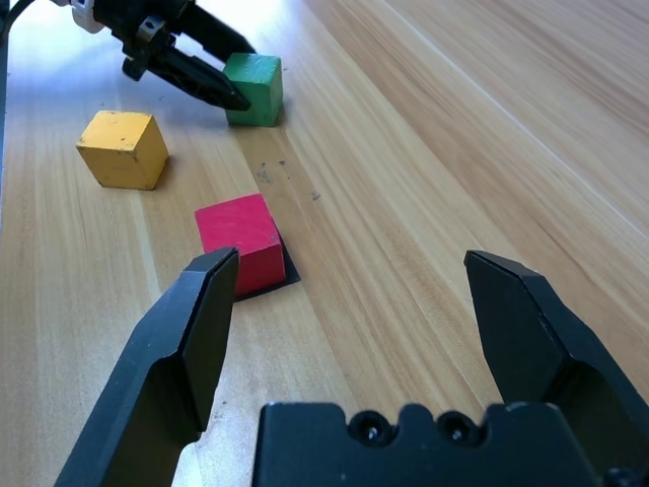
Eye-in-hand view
Now find how far pixel column 83, row 69 is from pixel column 340, row 50. (in cm) Number only. 24.8
Now find how far pixel column 153, row 143 is from pixel column 416, row 165. (in cm) Number only. 19.2
Now find how far pixel column 502, row 80 is from pixel column 38, row 75. (in cm) Number only. 43.2
is pixel column 153, row 143 behind pixel column 102, row 101 depth-wise
(yes/no) no
what is distance of pixel column 38, row 75 to the camera
(in cm) Number only. 37.0
Out of pixel column 416, row 165 and pixel column 83, row 69, which one is the farther away? pixel column 83, row 69
